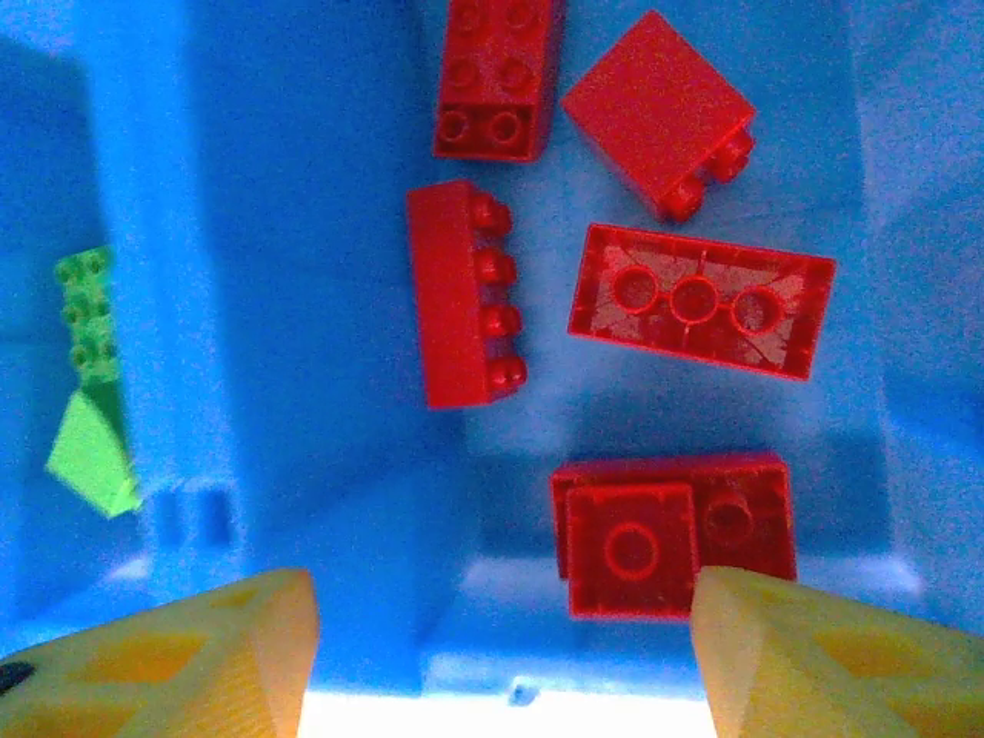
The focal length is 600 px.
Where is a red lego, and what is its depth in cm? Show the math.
Pixel: (657, 108)
Edges: (602, 58), (725, 181)
Size in the image = √((725 − 602)² + (181 − 58)²) = 174 px
Actual size ≈ 4.6 cm
Depth = focal length × actual size ÷ size in the image = 600 × 4.6 ÷ 174 = 15.9 cm
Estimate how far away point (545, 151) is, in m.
0.187
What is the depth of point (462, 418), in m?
0.198
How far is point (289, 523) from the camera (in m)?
0.113
